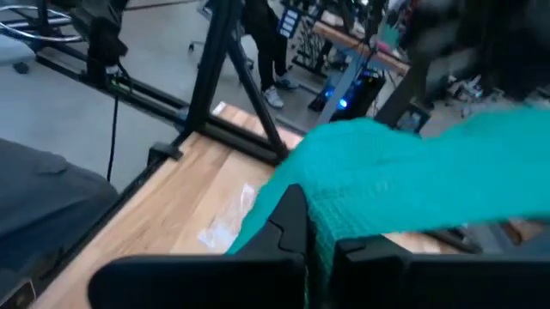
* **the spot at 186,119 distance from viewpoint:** 615 mm
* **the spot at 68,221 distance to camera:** 482 mm
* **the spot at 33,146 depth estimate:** 1259 mm
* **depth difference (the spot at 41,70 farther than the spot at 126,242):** 1284 mm
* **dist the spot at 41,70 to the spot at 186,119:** 1662 mm
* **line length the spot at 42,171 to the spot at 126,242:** 266 mm
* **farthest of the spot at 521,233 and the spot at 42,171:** the spot at 521,233
